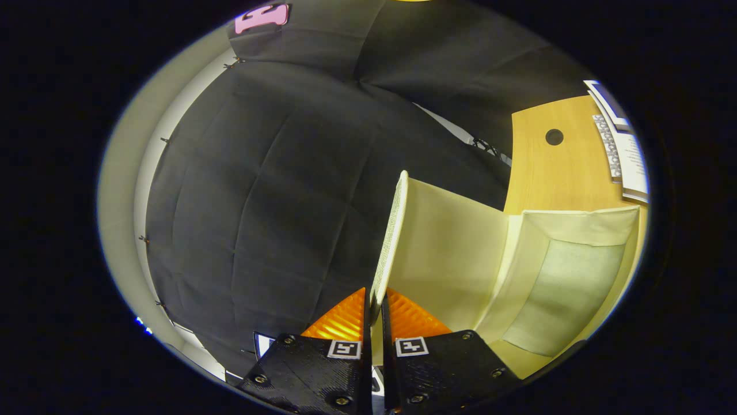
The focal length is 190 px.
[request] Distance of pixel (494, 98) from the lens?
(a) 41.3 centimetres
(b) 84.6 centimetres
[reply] (a)
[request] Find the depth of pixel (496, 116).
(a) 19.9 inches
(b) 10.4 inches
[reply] (a)
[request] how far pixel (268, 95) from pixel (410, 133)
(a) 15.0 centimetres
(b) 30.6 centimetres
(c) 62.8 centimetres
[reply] (c)
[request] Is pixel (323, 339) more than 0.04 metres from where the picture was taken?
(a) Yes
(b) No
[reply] (a)
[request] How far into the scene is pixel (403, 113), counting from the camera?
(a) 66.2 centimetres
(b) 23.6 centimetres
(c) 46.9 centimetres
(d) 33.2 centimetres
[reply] (a)
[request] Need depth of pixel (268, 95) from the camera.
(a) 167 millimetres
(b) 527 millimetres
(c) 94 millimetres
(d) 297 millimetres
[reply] (b)
